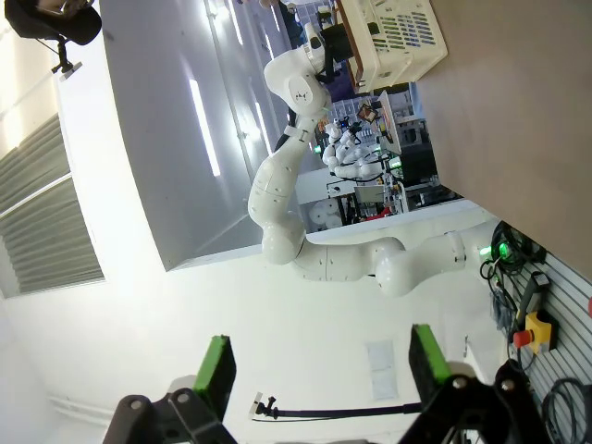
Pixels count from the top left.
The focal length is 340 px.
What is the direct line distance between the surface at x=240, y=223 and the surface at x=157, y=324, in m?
1.457
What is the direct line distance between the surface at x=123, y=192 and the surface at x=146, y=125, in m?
0.555
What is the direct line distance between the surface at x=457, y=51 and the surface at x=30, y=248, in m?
3.460
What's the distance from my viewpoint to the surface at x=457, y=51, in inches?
23.1
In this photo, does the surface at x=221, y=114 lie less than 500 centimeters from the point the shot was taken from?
yes
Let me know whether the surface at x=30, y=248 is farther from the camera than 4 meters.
no
